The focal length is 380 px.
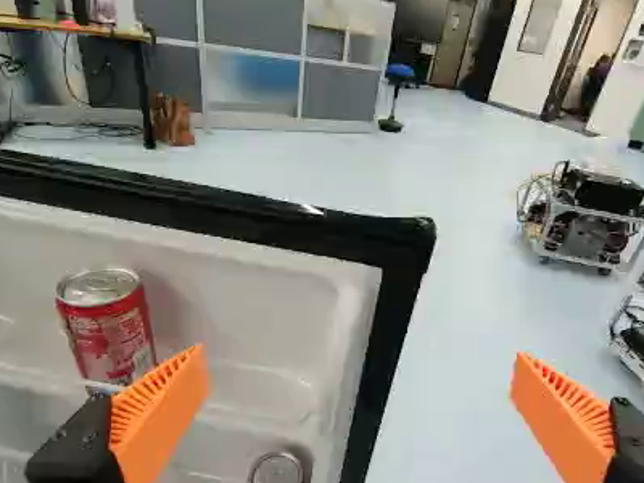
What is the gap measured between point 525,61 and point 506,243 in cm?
656.3

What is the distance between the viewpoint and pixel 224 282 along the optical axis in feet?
1.047

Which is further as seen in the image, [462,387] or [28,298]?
[462,387]

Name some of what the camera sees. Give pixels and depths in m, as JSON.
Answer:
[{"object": "small wheeled cart", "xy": [585, 216], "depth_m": 1.845}, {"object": "wooden-topped desk", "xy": [45, 26], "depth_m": 2.476}, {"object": "open mini fridge door", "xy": [390, 338], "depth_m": 0.315}]

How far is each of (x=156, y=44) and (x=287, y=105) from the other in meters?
1.107

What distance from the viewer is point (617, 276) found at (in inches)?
74.54

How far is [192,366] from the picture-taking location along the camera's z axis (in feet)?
0.545

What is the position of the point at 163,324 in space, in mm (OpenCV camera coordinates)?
(-137, 74, 349)

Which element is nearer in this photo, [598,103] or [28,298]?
[28,298]

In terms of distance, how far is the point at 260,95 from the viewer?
3602 mm

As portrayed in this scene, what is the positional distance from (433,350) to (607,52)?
7.206 m

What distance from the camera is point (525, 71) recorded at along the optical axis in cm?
706.9

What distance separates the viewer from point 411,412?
1.062 metres

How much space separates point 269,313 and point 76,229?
16.3cm

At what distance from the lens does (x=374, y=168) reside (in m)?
3.100

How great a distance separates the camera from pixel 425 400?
1.108m

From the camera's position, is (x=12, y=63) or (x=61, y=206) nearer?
(x=61, y=206)

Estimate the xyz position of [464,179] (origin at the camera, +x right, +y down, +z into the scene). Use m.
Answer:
(1.178, -0.508, 3.107)
